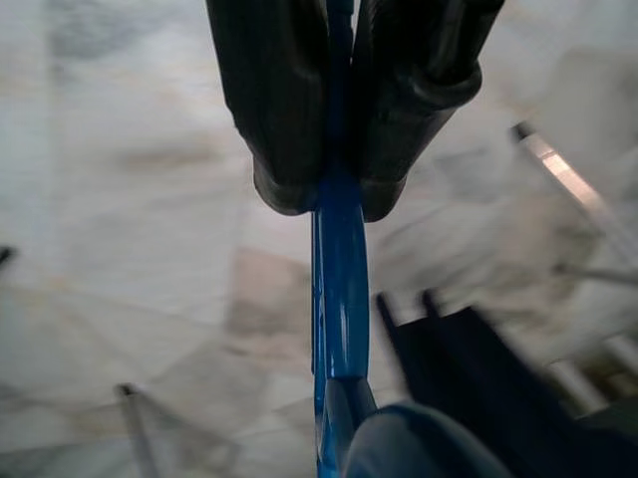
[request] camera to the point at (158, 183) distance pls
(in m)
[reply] 0.76
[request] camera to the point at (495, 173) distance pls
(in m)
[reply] 0.85
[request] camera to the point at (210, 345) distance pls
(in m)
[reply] 0.95
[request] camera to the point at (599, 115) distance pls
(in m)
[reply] 0.84
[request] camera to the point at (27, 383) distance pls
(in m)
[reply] 0.90
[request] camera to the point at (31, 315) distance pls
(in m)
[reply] 0.83
